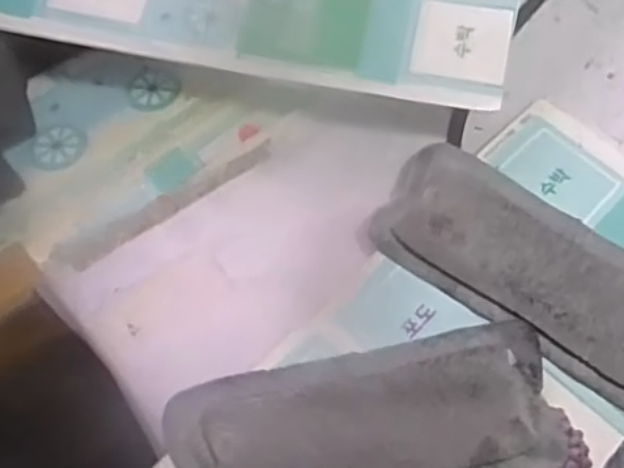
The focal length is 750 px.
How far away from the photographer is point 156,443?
455 millimetres

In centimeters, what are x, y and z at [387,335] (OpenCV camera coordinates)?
(4.9, 6.5, 47.0)

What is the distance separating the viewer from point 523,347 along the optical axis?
1.498 ft

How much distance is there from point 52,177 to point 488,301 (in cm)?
31.2

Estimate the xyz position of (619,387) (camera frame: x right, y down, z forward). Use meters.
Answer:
(0.191, 0.095, 0.442)

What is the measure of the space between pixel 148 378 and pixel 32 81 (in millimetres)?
242

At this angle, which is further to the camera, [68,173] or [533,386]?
[68,173]

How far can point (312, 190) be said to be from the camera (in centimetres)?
53.6

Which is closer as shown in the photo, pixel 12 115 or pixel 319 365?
pixel 319 365

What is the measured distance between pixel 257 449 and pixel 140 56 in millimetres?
300

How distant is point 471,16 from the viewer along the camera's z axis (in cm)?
53.6

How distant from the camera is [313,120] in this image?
551 mm

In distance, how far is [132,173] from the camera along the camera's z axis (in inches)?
21.17

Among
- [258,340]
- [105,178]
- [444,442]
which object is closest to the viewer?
[444,442]

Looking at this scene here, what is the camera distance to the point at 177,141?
1.812ft

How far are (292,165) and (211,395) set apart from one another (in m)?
0.175

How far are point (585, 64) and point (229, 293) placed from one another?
0.320m

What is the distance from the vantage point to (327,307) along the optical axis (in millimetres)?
478

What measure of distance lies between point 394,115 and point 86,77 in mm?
227

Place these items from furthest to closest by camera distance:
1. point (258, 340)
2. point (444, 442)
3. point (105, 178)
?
point (105, 178) → point (258, 340) → point (444, 442)

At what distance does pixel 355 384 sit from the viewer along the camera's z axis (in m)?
0.446

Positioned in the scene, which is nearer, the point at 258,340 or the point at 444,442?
the point at 444,442

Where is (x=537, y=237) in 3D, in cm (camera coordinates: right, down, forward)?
(15.2, 0.2, 49.3)
